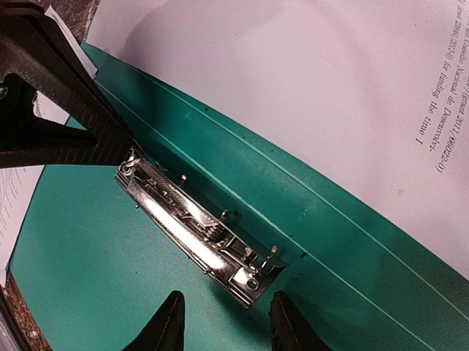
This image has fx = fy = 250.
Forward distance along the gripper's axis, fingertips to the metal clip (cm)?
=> About 1.0 cm
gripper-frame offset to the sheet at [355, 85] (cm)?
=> 5.1 cm right, 8.2 cm up and 3.2 cm forward
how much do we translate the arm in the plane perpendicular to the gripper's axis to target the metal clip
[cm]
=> 0.1 cm left and 1.7 cm up
